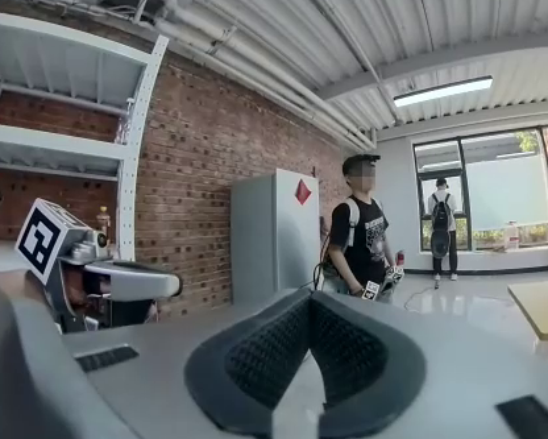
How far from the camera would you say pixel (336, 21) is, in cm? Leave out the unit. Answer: 112.9
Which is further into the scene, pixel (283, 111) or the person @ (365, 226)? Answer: pixel (283, 111)
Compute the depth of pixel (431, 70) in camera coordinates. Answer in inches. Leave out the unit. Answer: 48.4
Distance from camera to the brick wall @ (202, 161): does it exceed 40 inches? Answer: yes
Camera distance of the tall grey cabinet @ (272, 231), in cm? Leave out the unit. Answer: 127.1
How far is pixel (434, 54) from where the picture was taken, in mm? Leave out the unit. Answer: 1142
